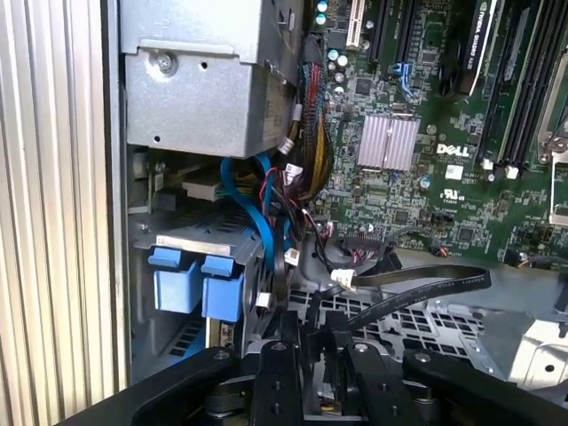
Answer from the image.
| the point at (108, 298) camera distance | 0.199 metres |
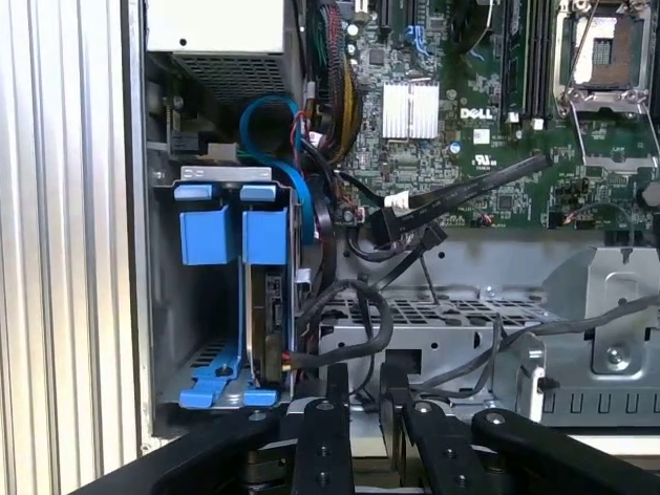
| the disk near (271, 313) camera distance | 0.213 metres |
